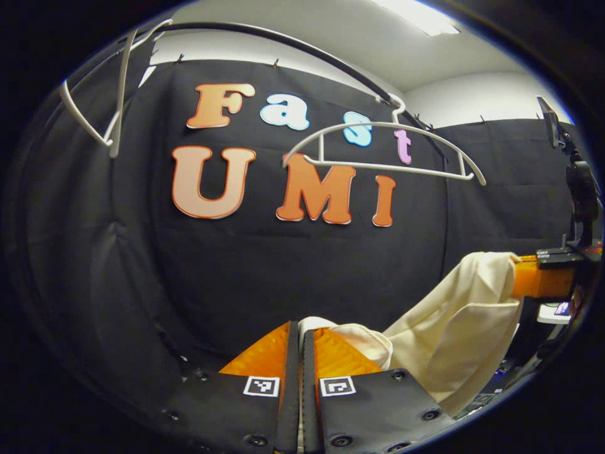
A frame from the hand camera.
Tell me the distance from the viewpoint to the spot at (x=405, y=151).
98.3 centimetres.

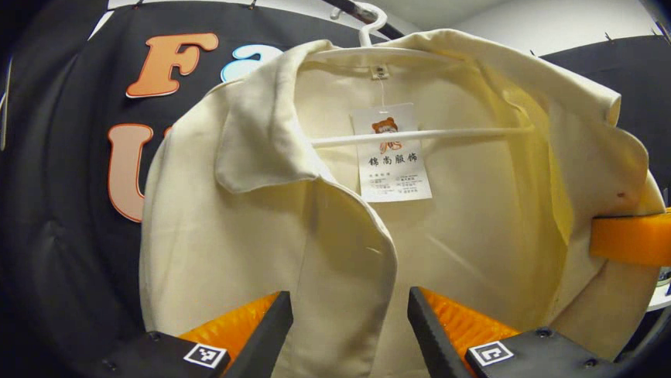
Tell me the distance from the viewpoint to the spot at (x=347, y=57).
19.4 centimetres.

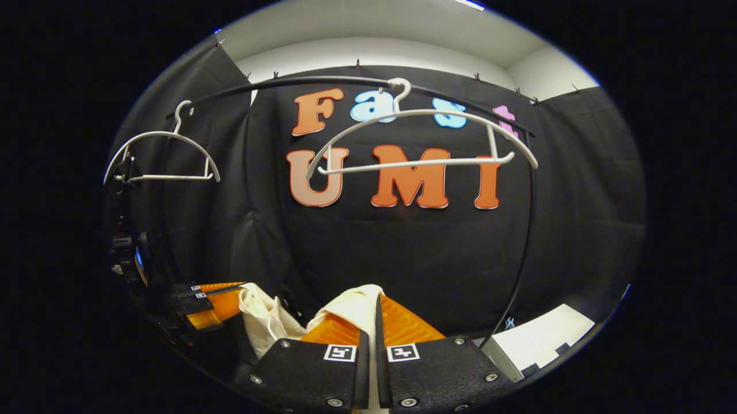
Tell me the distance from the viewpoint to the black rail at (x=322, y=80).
23.7 centimetres.

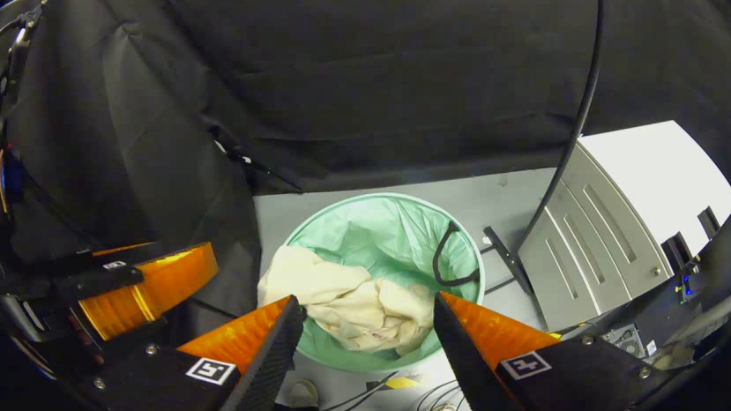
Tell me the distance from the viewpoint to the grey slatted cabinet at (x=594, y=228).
46.1 centimetres.

